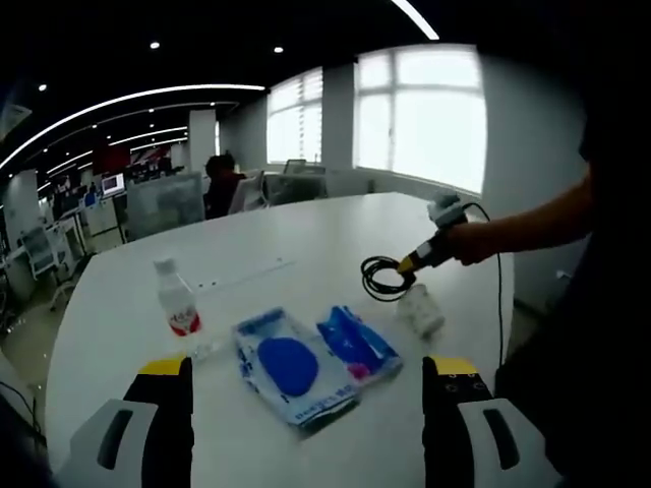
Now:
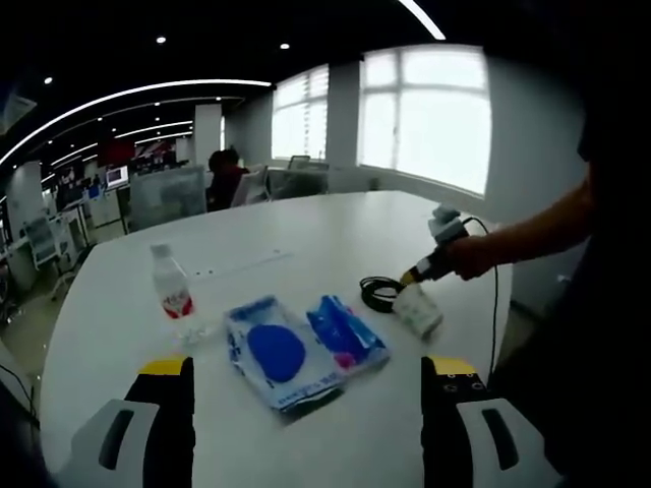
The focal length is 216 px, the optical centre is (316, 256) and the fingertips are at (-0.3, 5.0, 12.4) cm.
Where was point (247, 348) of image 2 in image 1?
[258, 362]
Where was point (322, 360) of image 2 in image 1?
[336, 372]
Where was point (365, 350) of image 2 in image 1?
[379, 360]
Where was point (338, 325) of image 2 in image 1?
[349, 336]
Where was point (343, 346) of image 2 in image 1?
[356, 357]
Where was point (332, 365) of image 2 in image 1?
[345, 376]
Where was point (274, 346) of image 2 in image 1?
[285, 359]
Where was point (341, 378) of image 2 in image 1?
[356, 389]
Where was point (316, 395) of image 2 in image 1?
[333, 408]
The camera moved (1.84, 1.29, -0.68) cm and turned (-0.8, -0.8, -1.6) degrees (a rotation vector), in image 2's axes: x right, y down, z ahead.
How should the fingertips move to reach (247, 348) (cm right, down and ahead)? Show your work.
Match in image 1: (258, 362)
Lens distortion: large, but it has little effect on this depth
Corrected for the turn = (258, 362) rotated by (0.8, 0.8, 1.6) degrees = (259, 356)
Parallax in x = 259 - 247 = 12 px
Pixels from centre = 259 - 316 = -57 px
Depth = (focal length * move right - pixels from centre * move ahead) / parallax = (216 * 1.84 - (-57) * (-0.68)) / 12 = (397.44 - 38.76) / 12 = 358.68 / 12 = 29.9 cm
Right of the camera ≈ -10.5 cm
Down from the camera ≈ 14.0 cm
From the fingertips = (right, down, depth) - fingertips = (-10.5, 14.0, 29.9) - (-0.3, 5.0, 12.4) = (-10.2, 9.0, 17.5) cm
If I closed now, would that point be between the fingertips? no
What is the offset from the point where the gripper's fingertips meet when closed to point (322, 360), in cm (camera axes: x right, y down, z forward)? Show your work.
Match in image 1: (336, 372)
Lens distortion: large, but it has little effect on this depth
Corrected for the turn = (336, 372) rotated by (0.8, 0.8, 1.6) degrees = (336, 369)
Parallax in x = 336 - 322 = 14 px
Pixels from centre = 336 - 316 = 20 px
Depth = (focal length * move right - pixels from centre * move ahead) / parallax = (216 * 1.84 - 20 * (-0.68)) / 14 = (397.44 - (-13.6)) / 14 = 411.04 / 14 = 29.4 cm
Right of the camera ≈ 1.0 cm
Down from the camera ≈ 15.3 cm
From the fingertips = (right, down, depth) - fingertips = (1.0, 15.3, 29.4) - (-0.3, 5.0, 12.4) = (1.3, 10.3, 17.0) cm
If I closed now, would that point be between the fingertips? no
